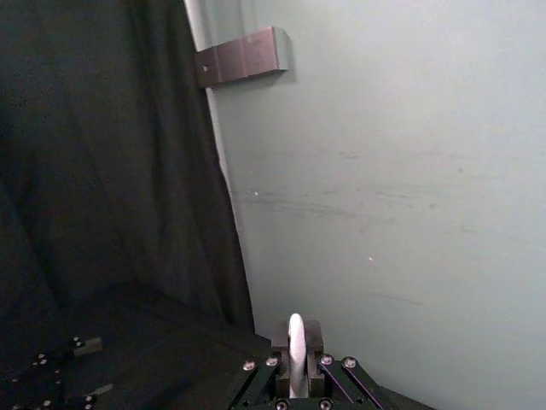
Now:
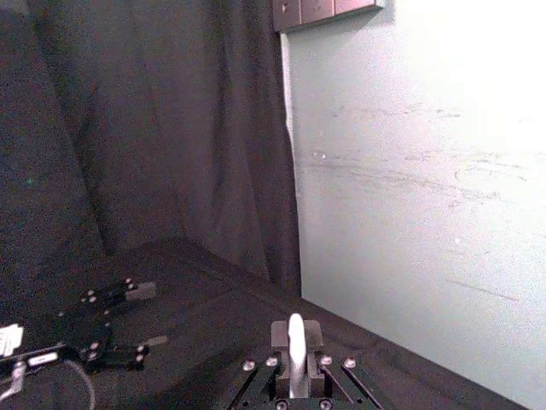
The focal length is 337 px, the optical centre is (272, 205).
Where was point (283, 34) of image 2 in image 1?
[209, 89]
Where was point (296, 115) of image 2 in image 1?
[228, 159]
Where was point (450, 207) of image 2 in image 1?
[361, 231]
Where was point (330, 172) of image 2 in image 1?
[263, 207]
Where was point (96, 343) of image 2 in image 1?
[48, 401]
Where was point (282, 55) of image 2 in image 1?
[210, 108]
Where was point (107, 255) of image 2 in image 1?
[58, 308]
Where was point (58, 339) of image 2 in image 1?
[13, 403]
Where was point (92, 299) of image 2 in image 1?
[43, 361]
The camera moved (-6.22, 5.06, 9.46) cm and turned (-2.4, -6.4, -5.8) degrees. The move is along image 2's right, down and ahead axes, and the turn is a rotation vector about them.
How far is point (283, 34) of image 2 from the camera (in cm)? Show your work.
Match in image 1: (209, 89)
Lens distortion: small
Corrected for the turn = (209, 89) rotated by (2.4, 6.4, 5.8) degrees = (259, 71)
Shift in y = 71 − 34 = 37 px
Pixels from centre = 71 − 205 = -134 px
Depth = (focal length × move down − pixels from centre × move ahead) / shift = (337 × 5.06 − (-134) × 9.46) / 37 = (1705.22 − (-1267.64)) / 37 = 2972.86 / 37 = 80.3 cm
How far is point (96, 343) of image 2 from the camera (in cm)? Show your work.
Match in image 1: (48, 401)
Lens distortion: small
Corrected for the turn = (48, 401) rotated by (2.4, 6.4, 5.8) degrees = (87, 351)
Shift in x = 87 − 96 = -9 px, too small to triangulate
Depth ≈ 32.7 cm
